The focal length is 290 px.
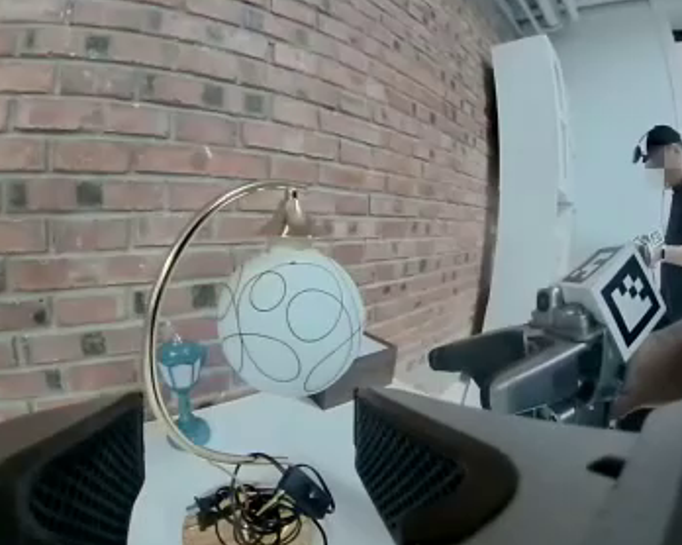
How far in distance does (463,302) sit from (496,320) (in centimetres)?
19.9

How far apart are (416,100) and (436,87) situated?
0.520ft

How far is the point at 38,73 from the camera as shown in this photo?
0.212m

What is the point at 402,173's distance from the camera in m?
0.830

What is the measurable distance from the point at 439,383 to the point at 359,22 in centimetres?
135.7

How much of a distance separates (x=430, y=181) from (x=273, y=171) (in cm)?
58.9

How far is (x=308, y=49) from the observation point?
53.7 centimetres

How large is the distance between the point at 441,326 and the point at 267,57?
3.550 feet

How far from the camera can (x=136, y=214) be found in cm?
36.5

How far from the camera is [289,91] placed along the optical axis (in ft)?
1.708

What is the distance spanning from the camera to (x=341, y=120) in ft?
2.080

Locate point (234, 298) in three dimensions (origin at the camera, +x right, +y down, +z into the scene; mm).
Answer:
(-82, 22, 220)

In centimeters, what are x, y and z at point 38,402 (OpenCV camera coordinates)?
(-45.2, 22.6, 28.7)

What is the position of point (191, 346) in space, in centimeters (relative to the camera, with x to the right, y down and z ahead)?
(-21.2, 11.2, 38.7)

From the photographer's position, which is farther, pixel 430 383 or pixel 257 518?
pixel 430 383

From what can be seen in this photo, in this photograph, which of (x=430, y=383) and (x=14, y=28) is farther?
(x=430, y=383)

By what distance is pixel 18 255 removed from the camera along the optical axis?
0.247 m

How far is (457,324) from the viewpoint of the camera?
1.318 m

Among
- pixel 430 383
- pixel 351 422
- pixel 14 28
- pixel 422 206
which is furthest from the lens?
pixel 430 383

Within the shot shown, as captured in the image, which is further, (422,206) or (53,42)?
(422,206)

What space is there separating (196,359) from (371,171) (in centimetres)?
58.6

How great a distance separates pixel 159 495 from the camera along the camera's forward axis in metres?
0.302

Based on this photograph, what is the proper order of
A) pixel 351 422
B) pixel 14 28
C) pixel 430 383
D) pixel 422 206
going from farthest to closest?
pixel 430 383
pixel 422 206
pixel 351 422
pixel 14 28
